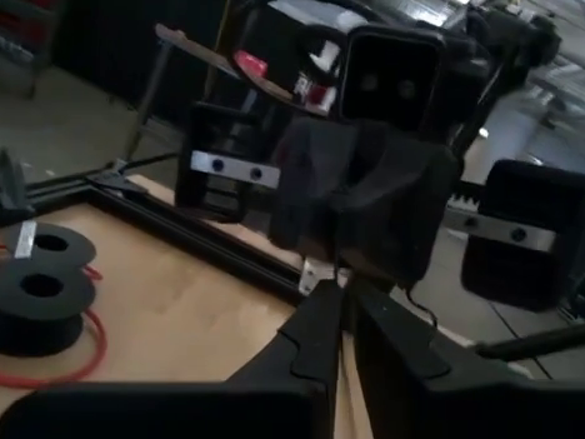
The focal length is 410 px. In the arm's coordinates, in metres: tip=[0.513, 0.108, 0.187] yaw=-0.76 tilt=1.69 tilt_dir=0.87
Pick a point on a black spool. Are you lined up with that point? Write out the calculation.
Black spool: at (33, 298)
Going straight down, the gripper lands: below the image
Error right in the image: about -0.144 m
Error up in the image: about 0.140 m
Image right, in the arm's axes = (cos(yaw), sin(yaw)) = (cos(-0.76), sin(-0.76)) = (0.725, -0.689)
Image up, in the arm's axes = (-sin(yaw), cos(yaw)) = (0.689, 0.725)
Move = error right * image right + error up * image up = -0.144 * (0.725, -0.689) + 0.140 * (0.689, 0.725) = (-0.008, 0.201) m
Goal = tip + move = (0.513, 0.108) + (-0.008, 0.201) = (0.505, 0.309) m
Length of the move = sqrt((-0.008)^2 + 0.201^2) = 0.201 m
Lined up (within 0.02 m)? 0.201 >= 0.02, so no
